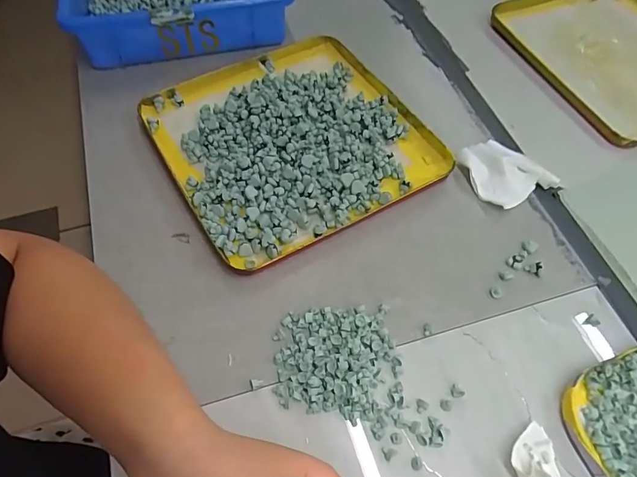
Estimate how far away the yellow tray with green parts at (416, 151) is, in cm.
42.6
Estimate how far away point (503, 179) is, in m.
0.40
